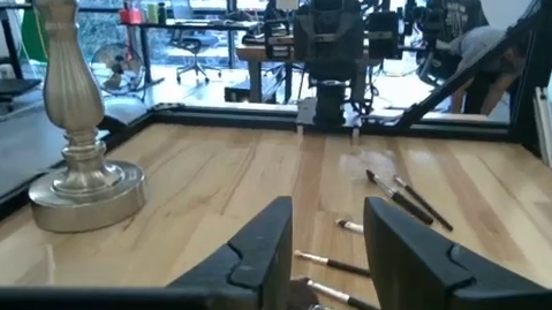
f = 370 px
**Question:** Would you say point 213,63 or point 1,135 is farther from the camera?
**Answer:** That would be point 213,63.

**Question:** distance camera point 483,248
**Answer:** Approximately 15.2 inches.

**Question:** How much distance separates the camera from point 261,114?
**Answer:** The depth is 31.7 inches.

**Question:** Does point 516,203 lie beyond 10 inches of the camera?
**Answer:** yes

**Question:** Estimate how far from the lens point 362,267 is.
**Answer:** 14.3 inches.

